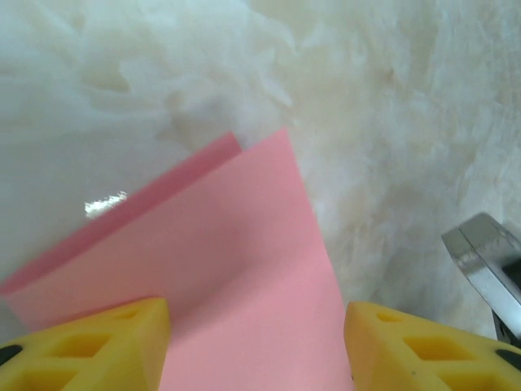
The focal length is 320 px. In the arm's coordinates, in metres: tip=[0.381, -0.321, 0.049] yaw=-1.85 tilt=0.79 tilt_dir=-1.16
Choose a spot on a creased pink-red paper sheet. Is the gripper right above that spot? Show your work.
Creased pink-red paper sheet: pixel (220, 239)
Going straight down, the gripper lands at: (206, 291)
Gap right in the image: about 0.006 m
Gap up in the image: about 0.018 m
Image right, in the arm's axes = (cos(yaw), sin(yaw)) = (cos(-1.85), sin(-1.85)) = (-0.276, -0.961)
Image up, in the arm's axes = (-sin(yaw), cos(yaw)) = (0.961, -0.276)
Move = gap right * image right + gap up * image up = 0.006 * (-0.276, -0.961) + 0.018 * (0.961, -0.276) = (0.016, -0.011) m
Goal = tip + move = (0.381, -0.321) + (0.016, -0.011) = (0.397, -0.332) m
Length of the move = sqrt(0.016^2 + (-0.011)^2) = 0.019 m
Lined up (within 0.02 m)? 0.019 < 0.02, so yes
